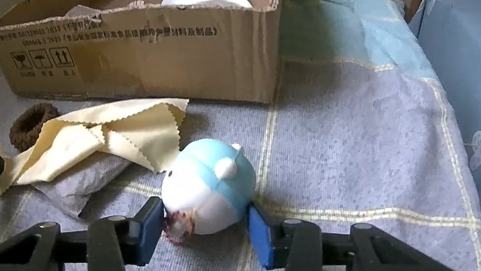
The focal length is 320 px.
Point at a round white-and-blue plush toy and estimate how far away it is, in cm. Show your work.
Pixel: (208, 187)
Endpoints: (161, 197), (255, 174)
Apparent size = √((255 - 161)² + (197 - 174)²) = 97 px
Real size ≈ 4.2 cm
Distance from the camera = focal length · real size / apparent size = 320 · 4.2 / 97 = 13.9 cm
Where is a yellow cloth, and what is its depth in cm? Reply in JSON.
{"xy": [139, 130], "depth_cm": 21.0}
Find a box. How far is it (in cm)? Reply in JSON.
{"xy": [151, 49], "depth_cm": 21.5}
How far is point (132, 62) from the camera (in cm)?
22.7
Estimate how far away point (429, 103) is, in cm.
21.8
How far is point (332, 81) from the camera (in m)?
0.251
